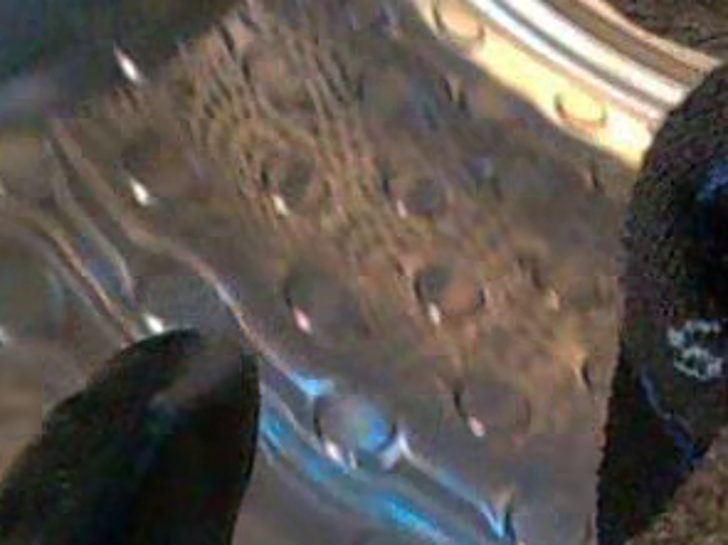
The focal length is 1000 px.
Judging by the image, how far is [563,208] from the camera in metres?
0.42

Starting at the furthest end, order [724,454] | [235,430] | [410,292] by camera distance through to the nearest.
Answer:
1. [410,292]
2. [235,430]
3. [724,454]

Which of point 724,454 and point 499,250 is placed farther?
point 499,250

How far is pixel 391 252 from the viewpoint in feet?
1.25

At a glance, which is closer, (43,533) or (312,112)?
(43,533)

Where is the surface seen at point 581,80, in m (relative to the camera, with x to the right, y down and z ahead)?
(0.099, -0.086, 0.454)

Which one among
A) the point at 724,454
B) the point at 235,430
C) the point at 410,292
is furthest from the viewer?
the point at 410,292

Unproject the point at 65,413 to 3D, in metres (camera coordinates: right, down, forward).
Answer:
(-0.024, 0.011, 0.081)

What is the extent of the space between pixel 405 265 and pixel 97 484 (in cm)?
31.3

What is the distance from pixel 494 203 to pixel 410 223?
42 millimetres

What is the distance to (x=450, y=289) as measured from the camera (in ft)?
1.24

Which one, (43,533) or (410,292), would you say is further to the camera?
(410,292)

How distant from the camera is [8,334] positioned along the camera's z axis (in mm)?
248

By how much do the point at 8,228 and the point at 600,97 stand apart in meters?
0.28

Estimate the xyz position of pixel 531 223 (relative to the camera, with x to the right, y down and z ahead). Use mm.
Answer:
(70, -20, 411)

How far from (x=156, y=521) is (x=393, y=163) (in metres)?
0.34

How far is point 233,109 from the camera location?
1.213 feet

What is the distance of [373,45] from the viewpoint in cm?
43.2

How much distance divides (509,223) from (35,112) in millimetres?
196

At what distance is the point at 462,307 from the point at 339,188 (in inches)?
2.61

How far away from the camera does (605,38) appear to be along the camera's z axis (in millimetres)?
454

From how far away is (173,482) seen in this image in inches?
2.98

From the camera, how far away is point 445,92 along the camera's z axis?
17.27 inches
